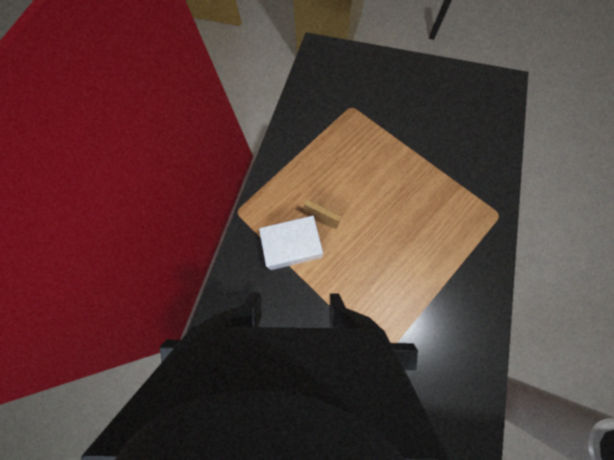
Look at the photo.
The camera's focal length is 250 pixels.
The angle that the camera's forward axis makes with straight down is 16 degrees.
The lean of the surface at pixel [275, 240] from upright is 90 degrees.
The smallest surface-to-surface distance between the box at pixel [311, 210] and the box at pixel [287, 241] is 1.0cm.
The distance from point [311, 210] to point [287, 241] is 7.3cm.
